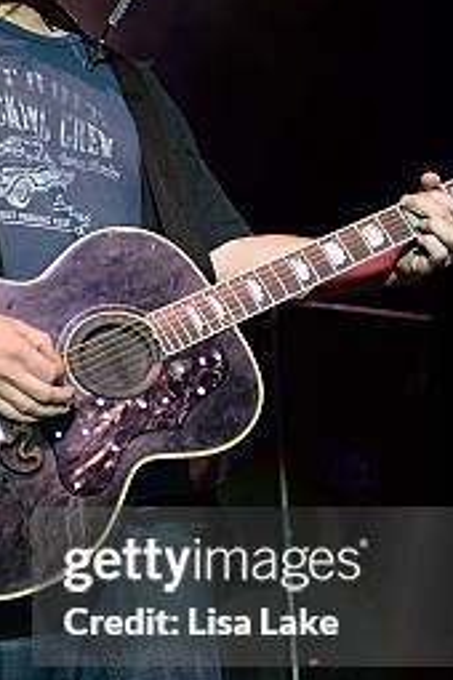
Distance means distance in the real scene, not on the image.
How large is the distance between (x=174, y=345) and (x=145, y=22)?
4.07m

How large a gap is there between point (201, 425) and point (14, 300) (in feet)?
1.12

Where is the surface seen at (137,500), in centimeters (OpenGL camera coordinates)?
(-13, -24, -302)

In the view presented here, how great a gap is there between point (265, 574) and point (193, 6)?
2.46 m

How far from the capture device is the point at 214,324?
10.1 ft

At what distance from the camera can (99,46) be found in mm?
3385

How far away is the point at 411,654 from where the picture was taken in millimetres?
5304

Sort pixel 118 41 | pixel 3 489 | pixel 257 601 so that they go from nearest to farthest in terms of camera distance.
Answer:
1. pixel 3 489
2. pixel 257 601
3. pixel 118 41

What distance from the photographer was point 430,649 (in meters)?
5.33

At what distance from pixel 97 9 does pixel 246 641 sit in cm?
281

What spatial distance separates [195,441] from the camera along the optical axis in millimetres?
3043

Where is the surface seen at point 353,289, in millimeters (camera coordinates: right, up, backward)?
(210, 84, -3381)

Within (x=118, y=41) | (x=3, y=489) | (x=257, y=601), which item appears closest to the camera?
(x=3, y=489)

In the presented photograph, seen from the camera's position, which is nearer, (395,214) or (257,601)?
(395,214)

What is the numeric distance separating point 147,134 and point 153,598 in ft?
2.66

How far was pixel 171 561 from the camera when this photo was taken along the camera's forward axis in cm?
300

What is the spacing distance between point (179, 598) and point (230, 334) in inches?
16.6

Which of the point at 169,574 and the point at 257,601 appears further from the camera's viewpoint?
the point at 257,601

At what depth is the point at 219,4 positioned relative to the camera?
274 inches

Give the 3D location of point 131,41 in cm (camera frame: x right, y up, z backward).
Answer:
(-32, 102, -694)

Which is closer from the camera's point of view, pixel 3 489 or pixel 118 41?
pixel 3 489

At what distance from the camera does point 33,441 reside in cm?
291

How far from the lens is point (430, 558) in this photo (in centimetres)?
549
